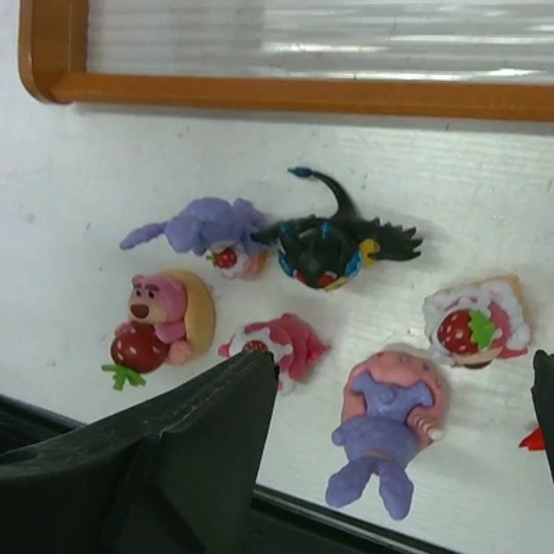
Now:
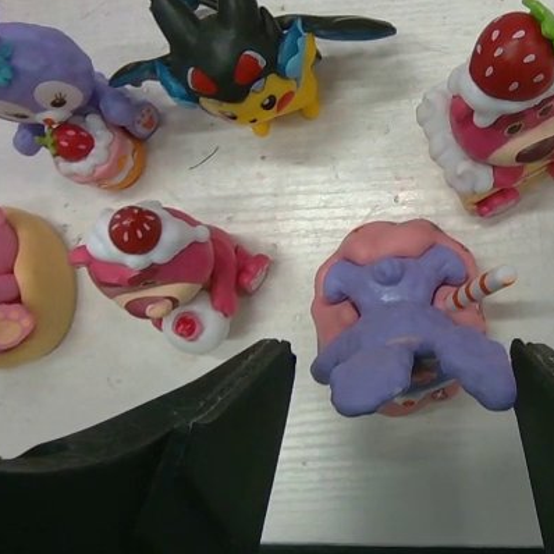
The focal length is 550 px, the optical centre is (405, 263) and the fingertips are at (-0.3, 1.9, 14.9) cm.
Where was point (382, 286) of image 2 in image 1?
[381, 403]
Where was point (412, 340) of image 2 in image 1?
[378, 456]
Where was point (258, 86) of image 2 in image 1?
[330, 284]
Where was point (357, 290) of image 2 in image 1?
[368, 395]
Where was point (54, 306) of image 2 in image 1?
[201, 339]
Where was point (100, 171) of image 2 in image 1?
[238, 275]
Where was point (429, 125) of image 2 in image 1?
[427, 317]
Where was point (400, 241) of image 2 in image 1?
[399, 376]
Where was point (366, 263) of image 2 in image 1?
[378, 382]
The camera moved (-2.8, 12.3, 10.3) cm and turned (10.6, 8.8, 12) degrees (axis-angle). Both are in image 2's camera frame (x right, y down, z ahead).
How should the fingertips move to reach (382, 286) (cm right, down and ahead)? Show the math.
Same point in image 1: (381, 403)
Lens distortion: small
Without the rotation = (381, 403) rotated by (-10.6, -8.8, -12) degrees = (335, 532)
Shift in y = 532 - 286 = 246 px
Pixels from centre = 532 - 263 = 269 px
Depth = (focal length · move down - pixels from centre · move ahead) / shift = (550 · 12.3 - 269 · 10.3) / 246 = (6765 - 2770.7) / 246 = 3994.3 / 246 = 16.2 cm
Right of the camera = (x - centre x) · depth / focal length = (382 - 405) · 16.2 / 550 = -0.7 cm
Down from the camera = (y - centre y) · depth / focal length = (286 - 263) · 16.2 / 550 = 0.7 cm
Offset = (right, down, depth) - fingertips = (-0.7, 0.7, 16.2) - (-0.3, 1.9, 14.9) = (-0.4, -1.2, 1.3) cm
Would closing now pinch that exact spot? no
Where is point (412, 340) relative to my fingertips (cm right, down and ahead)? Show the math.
Same point in image 1: (378, 456)
Lens distortion: small
Without the rotation = (378, 456) rotated by (-10.6, -8.8, -12) degrees = (343, 594)
Shift in y = 594 - 340 = 254 px
Pixels from centre = 594 - 263 = 331 px
Depth = (focal length · move down - pixels from centre · move ahead) / shift = (550 · 12.3 - 331 · 10.3) / 254 = (6765 - 3409.3) / 254 = 3355.7 / 254 = 13.2 cm
Right of the camera = (x - centre x) · depth / focal length = (412 - 405) · 13.2 / 550 = 0.2 cm
Down from the camera = (y - centre y) · depth / focal length = (340 - 263) · 13.2 / 550 = 1.8 cm
Offset = (right, down, depth) - fingertips = (0.2, 1.8, 13.2) - (-0.3, 1.9, 14.9) = (0.5, -0.1, -1.7) cm
Would closing now pinch that exact spot? maybe
